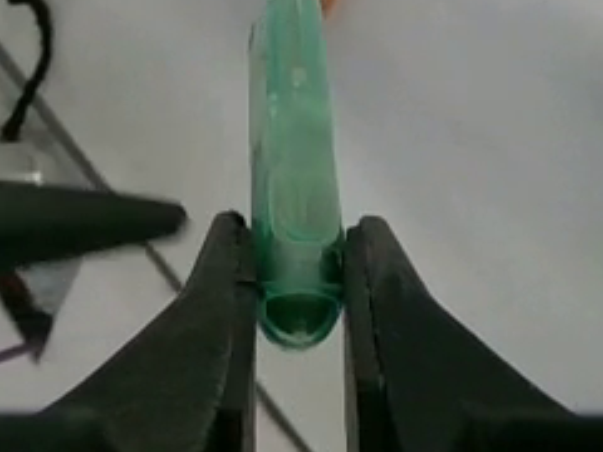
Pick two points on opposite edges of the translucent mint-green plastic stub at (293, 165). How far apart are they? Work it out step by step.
Real size ≈ 1.3 cm
Endpoints: (250, 169), (335, 162)
Size in the image = √((335 - 250)² + (169 - 162)²) = 85 px
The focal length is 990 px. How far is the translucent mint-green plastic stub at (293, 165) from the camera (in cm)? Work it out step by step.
Depth = focal length · real size / size in the image = 990 · 1.3 / 85 = 15.1 cm
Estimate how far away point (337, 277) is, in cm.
12.8
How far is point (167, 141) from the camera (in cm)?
57.4
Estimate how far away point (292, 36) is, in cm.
17.5
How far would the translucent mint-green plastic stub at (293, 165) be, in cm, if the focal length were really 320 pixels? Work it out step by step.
Depth = focal length · real size / size in the image = 320 · 1.3 / 85 = 4.9 cm
